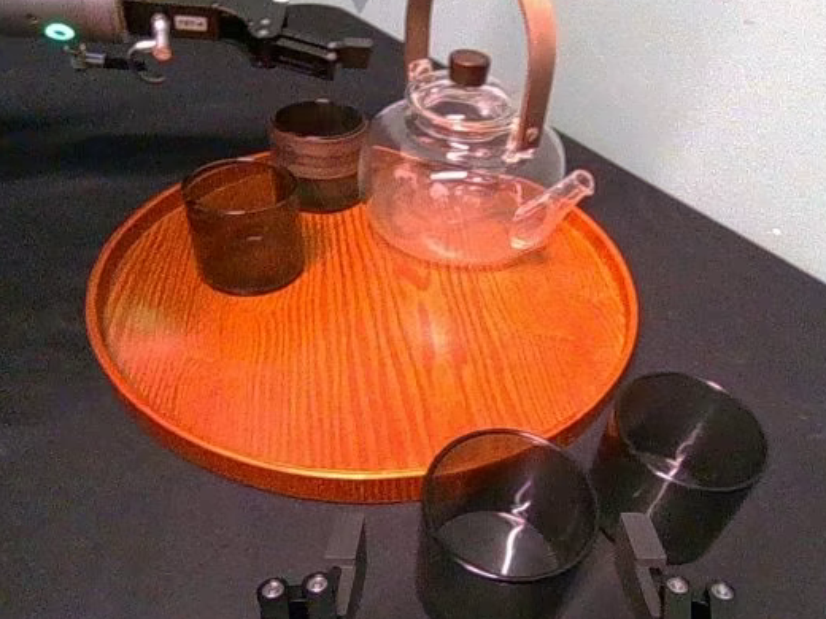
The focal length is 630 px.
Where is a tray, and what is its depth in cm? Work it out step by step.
Pixel: (320, 389)
Opposite edges: (89, 333), (627, 365)
Apparent span = sqrt((627 - 89)^2 + (365 - 333)^2) = 539 px
True span: about 28.7 cm
Distance = focal length * true span / apparent span = 630 * 28.7 / 539 = 33.5 cm
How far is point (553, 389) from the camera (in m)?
0.346
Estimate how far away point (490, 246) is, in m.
0.403
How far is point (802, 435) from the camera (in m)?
0.341
